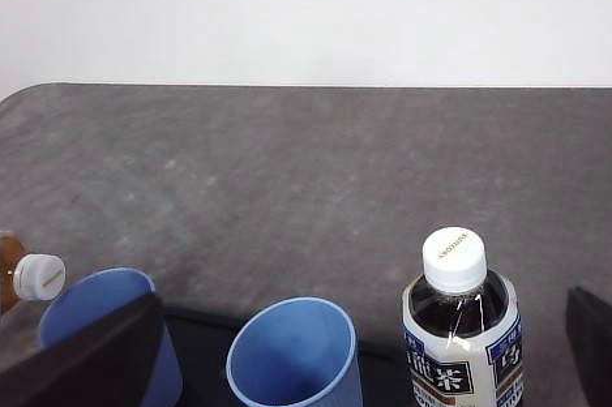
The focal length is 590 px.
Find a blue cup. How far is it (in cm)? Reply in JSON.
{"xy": [291, 361], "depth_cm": 42.0}
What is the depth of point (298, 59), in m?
0.837
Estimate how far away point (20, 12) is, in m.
0.923
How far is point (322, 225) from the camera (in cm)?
61.7
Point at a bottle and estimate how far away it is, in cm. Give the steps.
Position in the image: (462, 322)
Endpoints: (407, 357), (521, 353)
Span in the image = √((521 - 407)² + (357 - 353)²) = 114 px
Real span ≈ 5.8 cm
Depth = focal length · real span / span in the image = 590 · 5.8 / 114 = 30.0 cm
